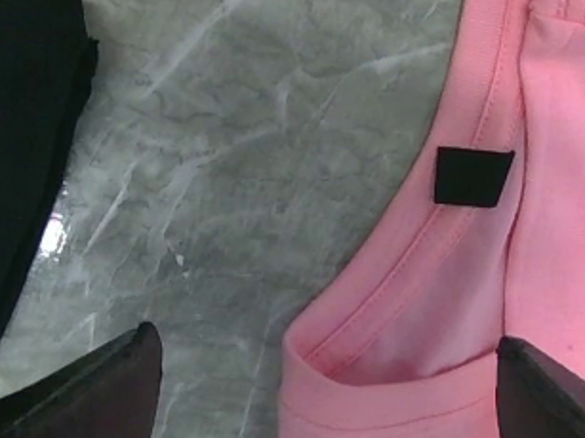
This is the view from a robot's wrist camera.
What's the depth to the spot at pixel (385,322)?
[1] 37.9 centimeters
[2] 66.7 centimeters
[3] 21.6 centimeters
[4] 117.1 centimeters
3
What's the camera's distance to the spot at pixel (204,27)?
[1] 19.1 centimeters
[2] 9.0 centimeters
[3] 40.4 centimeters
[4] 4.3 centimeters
1
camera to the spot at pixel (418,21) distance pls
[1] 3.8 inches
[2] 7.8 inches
2
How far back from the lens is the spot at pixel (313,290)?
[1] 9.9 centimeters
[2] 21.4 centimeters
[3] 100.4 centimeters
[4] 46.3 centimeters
2
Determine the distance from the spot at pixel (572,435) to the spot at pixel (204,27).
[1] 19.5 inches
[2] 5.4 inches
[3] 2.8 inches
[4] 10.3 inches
2
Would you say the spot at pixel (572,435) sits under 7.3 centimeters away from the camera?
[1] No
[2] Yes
1
